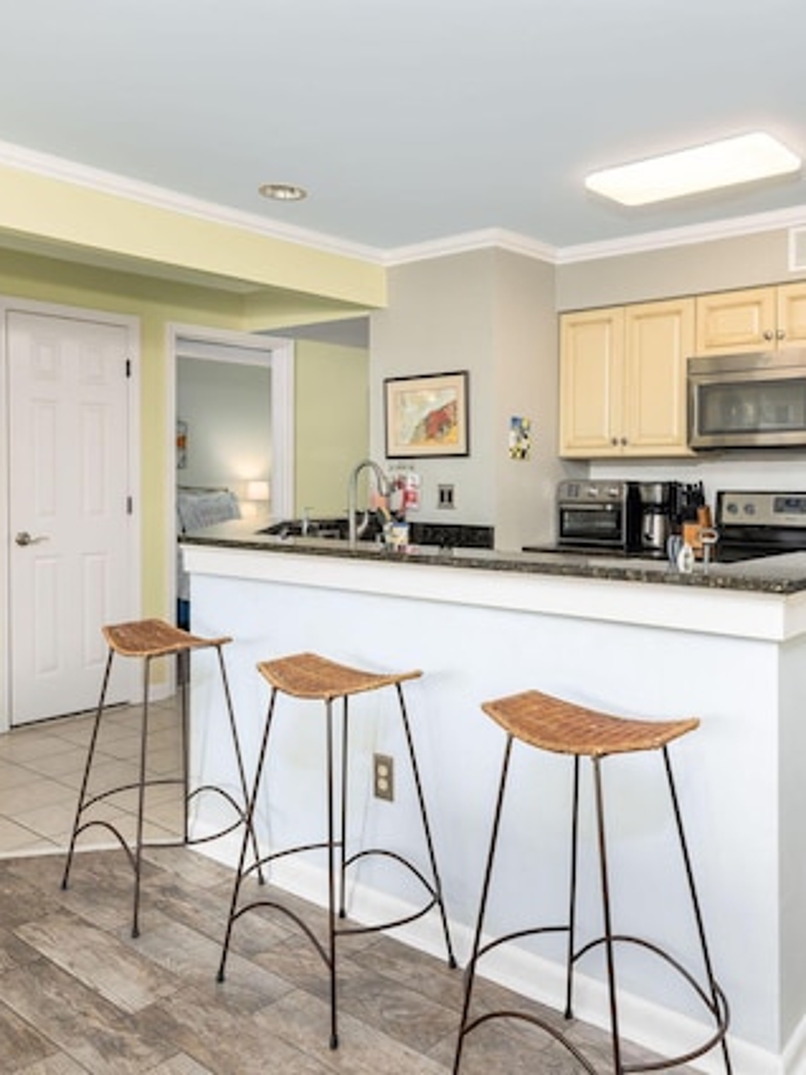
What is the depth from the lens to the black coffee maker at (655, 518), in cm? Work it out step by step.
Edges: (657, 480), (657, 553)
Physical size parallel to the image plane ≈ 34.6 cm
Size in pixels = 553 − 480 = 73 px
Focal length ≈ 950 px
Depth = focal length × physical size / size in pixels = 950 × 34.6 / 73 = 450.3 cm
